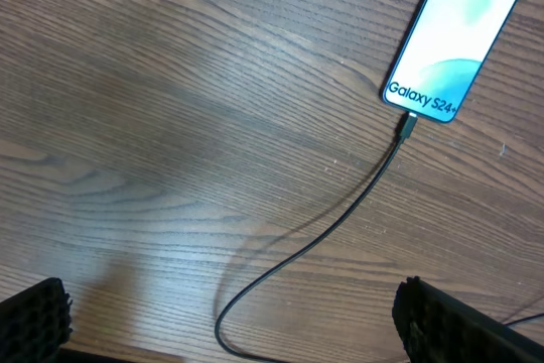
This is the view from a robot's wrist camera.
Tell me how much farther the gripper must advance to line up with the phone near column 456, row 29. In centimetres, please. 22.5
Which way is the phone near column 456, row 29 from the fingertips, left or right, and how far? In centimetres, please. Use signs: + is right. 19.1
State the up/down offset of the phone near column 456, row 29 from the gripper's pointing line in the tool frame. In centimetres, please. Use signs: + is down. -6.7
